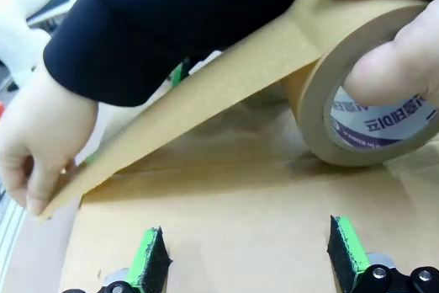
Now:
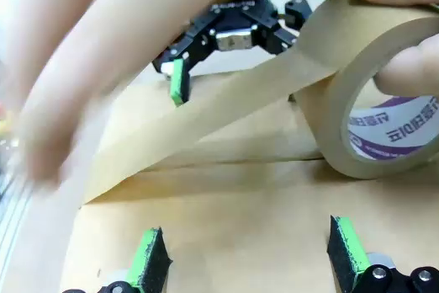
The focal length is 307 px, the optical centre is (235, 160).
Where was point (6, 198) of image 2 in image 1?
[6, 198]
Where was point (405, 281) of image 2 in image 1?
on the gripper
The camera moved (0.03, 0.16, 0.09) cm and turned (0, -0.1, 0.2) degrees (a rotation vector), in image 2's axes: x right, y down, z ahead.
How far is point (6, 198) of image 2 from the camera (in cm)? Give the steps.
Same point in image 1: (6, 198)
Lens distortion: too large to triangulate
Estimated depth ≈ 52.3 cm
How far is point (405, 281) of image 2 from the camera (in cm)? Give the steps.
Same point in image 1: it moves with the camera, so can't triangulate
Estimated depth ≈ 8.8 cm
